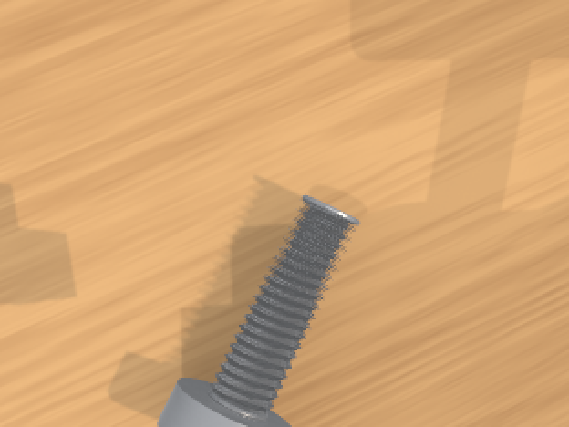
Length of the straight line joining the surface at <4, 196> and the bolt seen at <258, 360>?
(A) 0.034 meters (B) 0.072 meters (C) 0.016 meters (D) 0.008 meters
B
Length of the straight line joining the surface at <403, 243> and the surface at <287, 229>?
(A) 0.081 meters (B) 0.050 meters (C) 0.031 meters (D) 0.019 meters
C
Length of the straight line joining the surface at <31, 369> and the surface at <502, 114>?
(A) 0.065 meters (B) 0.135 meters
B
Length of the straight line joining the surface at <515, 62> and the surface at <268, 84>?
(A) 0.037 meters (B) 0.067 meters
B
